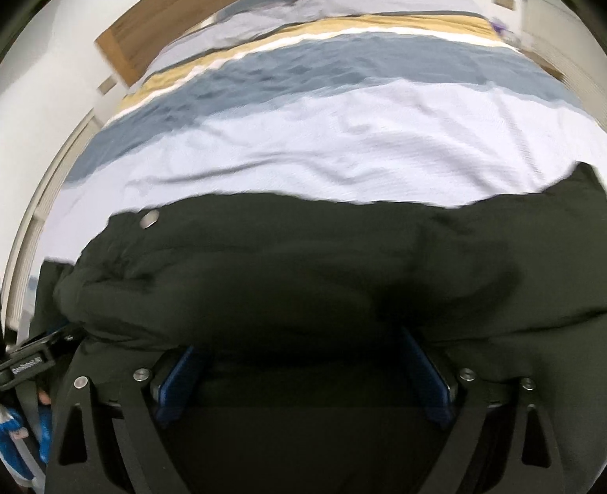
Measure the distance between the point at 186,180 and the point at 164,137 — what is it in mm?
185

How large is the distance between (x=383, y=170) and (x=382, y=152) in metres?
0.024

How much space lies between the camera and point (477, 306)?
4.03 inches

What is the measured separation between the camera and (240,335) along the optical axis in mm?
101

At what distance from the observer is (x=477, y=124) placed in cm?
20.1

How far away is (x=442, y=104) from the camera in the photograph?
22.7 centimetres

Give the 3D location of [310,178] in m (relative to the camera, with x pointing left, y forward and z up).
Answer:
(-0.007, 0.229, 0.067)

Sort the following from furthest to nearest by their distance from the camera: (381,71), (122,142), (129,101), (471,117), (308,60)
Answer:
(129,101) → (122,142) → (308,60) → (381,71) → (471,117)

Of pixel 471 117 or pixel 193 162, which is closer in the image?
pixel 471 117

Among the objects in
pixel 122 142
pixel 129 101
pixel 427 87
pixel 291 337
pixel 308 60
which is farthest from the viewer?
pixel 129 101

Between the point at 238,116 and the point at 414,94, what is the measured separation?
255mm

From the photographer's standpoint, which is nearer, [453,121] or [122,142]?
[453,121]

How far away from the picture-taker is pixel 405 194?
0.613 ft

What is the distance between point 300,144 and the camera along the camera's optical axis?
0.254 m

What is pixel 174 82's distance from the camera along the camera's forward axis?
59.0cm

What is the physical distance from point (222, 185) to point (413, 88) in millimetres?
280

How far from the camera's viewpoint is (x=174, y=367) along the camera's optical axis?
7.3 cm

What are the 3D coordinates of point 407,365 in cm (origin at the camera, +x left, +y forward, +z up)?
(-4.6, 9.1, -5.2)

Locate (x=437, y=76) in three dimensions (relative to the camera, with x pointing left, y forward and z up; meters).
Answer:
(-0.204, 0.261, 0.264)

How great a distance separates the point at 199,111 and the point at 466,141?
0.435 m

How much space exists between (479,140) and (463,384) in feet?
0.817

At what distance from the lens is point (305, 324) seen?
103 mm

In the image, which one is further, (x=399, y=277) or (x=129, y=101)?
(x=129, y=101)
